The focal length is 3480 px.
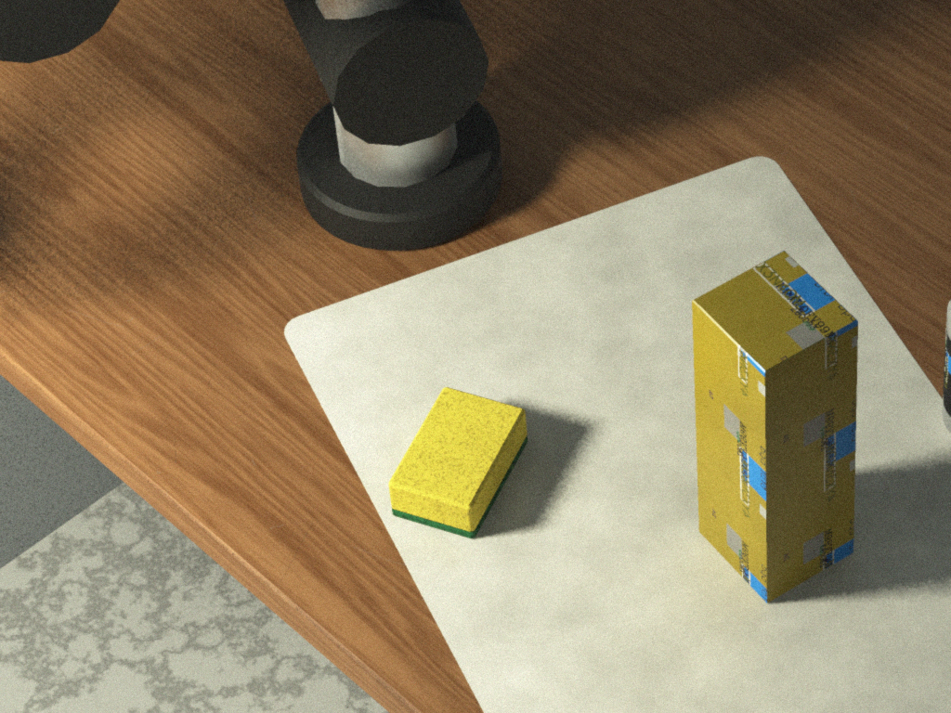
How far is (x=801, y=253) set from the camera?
7.560ft

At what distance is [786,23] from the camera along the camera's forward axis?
8.055 ft

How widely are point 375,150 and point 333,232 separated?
7.1 cm

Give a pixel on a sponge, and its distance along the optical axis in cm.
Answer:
(458, 462), 216.1 cm

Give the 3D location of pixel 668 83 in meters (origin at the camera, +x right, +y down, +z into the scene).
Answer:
(0.134, -0.190, 2.423)

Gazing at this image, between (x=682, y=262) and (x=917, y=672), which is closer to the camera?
(x=917, y=672)

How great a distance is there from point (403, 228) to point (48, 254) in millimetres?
244

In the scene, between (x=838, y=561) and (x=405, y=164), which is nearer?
(x=838, y=561)

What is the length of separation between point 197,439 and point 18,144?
0.31 m

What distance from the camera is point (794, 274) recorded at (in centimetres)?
200.3

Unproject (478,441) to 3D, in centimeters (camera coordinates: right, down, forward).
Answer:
(0.2, 5.3, 217.1)

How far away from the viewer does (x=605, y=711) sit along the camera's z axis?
2.06m

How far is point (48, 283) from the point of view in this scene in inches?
91.85

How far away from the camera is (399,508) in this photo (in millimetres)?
2167

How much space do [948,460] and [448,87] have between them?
400 millimetres

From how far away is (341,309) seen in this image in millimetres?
2299

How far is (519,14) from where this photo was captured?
8.138 ft

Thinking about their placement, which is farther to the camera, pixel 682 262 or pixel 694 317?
pixel 682 262
